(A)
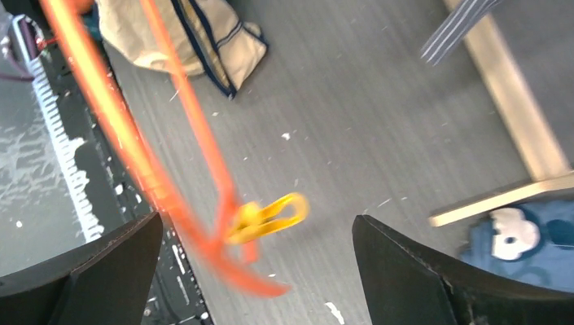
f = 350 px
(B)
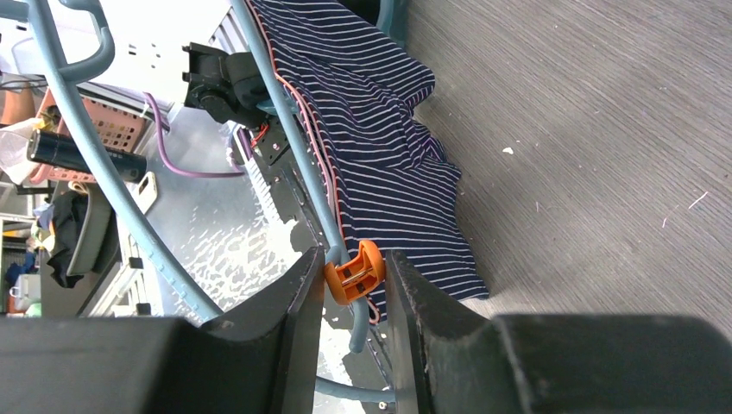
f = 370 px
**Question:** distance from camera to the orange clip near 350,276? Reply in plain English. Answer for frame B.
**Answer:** Around 145 millimeters.

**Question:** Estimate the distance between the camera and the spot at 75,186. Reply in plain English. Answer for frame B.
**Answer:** Around 998 millimeters.

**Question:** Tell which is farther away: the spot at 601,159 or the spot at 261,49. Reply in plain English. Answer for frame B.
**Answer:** It's the spot at 601,159.

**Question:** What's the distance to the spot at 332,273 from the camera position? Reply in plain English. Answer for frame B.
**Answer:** 138 millimeters.

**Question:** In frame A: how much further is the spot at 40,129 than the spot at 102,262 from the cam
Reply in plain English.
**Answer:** Approximately 426 millimeters.

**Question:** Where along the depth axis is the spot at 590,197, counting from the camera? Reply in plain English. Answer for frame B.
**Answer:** The camera is 328 millimeters from the spot at 590,197.

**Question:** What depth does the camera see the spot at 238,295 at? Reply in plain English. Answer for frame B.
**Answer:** Somewhere near 595 millimeters.

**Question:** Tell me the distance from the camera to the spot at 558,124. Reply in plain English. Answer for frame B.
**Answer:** Maybe 353 millimeters.

